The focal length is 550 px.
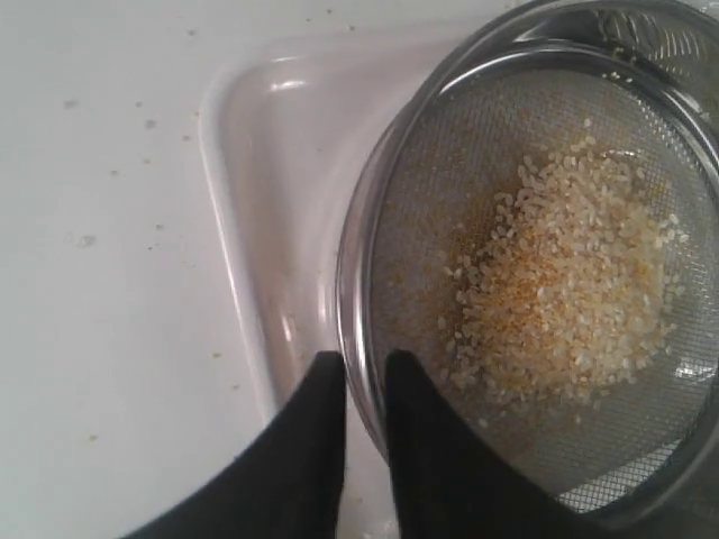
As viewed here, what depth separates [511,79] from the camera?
0.724 feet

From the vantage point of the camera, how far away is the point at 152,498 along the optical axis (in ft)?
0.643

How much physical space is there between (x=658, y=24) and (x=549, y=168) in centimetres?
6.3

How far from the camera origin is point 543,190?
223 mm

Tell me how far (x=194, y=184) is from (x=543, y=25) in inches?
5.38

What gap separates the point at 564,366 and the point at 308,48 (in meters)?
0.159

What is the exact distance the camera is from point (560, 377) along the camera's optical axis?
0.723 ft

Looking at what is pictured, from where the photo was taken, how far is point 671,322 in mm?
244

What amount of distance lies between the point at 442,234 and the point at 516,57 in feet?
0.240

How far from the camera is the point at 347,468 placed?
0.706 ft

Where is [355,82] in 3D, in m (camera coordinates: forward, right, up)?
(0.216, -0.001, 0.063)

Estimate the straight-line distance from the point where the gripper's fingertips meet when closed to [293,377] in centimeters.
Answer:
9.5

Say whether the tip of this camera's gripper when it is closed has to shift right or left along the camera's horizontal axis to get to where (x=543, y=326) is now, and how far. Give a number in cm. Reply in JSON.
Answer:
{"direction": "right", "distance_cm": 7.0}

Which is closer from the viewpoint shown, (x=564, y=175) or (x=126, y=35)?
(x=126, y=35)

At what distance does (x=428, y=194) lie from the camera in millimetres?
216

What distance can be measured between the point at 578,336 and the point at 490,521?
0.576 ft

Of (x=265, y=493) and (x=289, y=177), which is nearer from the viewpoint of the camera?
(x=265, y=493)

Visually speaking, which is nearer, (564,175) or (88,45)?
(88,45)

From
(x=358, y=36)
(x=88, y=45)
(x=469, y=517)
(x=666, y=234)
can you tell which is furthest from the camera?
(x=666, y=234)

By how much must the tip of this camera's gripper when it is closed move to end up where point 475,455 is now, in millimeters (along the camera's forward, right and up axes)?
(-42, 15, 2)

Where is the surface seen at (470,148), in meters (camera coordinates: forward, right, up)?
(0.219, 0.044, 0.038)

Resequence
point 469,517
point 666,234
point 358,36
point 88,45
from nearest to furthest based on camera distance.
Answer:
point 469,517 < point 88,45 < point 358,36 < point 666,234

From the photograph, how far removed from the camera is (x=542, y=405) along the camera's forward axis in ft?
0.725

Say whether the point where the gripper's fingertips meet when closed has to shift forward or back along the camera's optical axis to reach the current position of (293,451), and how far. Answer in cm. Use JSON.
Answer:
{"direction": "back", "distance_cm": 4.1}

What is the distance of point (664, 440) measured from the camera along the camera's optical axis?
0.243 metres

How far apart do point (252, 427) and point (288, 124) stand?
0.114m

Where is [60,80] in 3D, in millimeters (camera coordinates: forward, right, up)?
(188, -100, 55)
